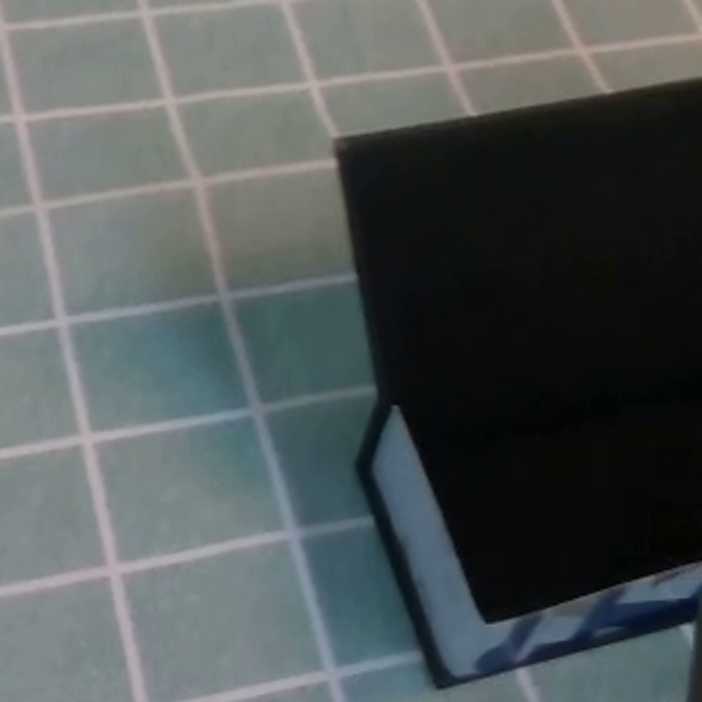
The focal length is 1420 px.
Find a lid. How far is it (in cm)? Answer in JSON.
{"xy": [564, 255], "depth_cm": 36.6}
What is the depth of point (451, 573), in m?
0.343
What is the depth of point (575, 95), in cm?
48.0
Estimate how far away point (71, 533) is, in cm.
37.5
